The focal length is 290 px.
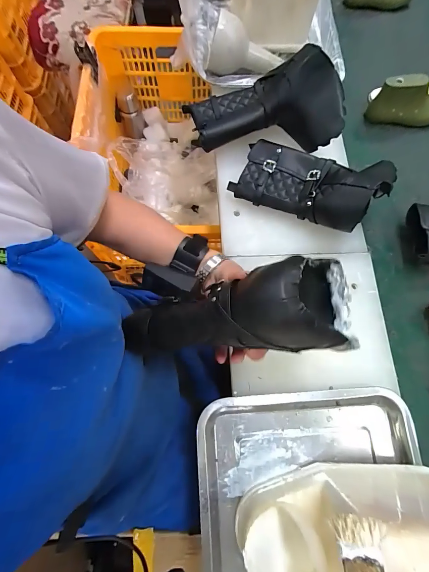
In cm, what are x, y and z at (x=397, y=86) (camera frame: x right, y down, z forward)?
(36.4, -39.6, 57.2)

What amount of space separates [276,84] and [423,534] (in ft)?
1.955

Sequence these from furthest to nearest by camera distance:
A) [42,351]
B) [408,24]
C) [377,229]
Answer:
[408,24], [377,229], [42,351]

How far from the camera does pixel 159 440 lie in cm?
40.8

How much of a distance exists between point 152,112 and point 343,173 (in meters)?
0.784

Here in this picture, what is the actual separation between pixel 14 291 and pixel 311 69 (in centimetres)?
52.5

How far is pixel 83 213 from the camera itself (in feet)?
0.962

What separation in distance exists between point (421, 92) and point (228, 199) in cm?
46.9

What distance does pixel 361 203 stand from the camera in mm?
432

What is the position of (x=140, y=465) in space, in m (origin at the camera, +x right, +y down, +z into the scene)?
(-0.104, 0.251, 0.401)

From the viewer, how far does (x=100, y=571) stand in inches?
26.43

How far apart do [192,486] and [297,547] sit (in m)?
0.192

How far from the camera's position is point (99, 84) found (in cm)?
77.9

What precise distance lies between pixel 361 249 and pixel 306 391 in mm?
255

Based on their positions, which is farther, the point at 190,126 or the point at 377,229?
the point at 190,126

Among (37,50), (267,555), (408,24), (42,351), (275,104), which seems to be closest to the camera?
(42,351)

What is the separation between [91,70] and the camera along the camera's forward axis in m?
0.707

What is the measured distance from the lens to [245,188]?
487 mm

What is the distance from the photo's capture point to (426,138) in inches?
24.37

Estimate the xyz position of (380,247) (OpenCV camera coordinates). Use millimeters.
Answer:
(309, -72, 536)

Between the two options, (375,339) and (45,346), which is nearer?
(45,346)

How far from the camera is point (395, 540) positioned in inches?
8.99

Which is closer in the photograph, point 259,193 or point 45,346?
point 45,346
